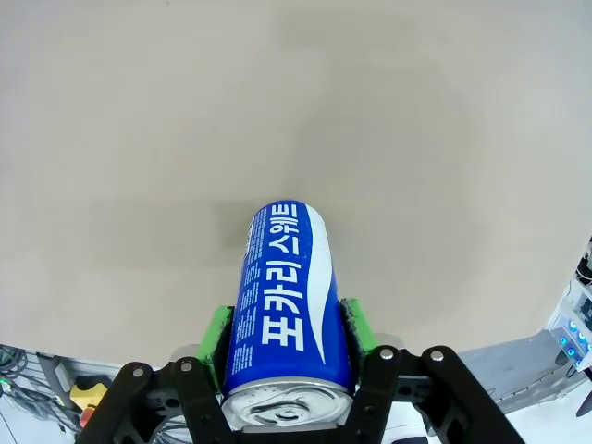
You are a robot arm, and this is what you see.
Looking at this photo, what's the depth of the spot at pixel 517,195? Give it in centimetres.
22.4

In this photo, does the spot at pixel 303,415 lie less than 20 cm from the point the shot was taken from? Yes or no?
Yes.

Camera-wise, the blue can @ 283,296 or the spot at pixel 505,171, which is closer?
blue can @ 283,296

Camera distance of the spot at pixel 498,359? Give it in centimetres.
193.4

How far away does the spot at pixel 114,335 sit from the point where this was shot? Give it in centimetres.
26.6

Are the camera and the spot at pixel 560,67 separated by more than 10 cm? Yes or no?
Yes.

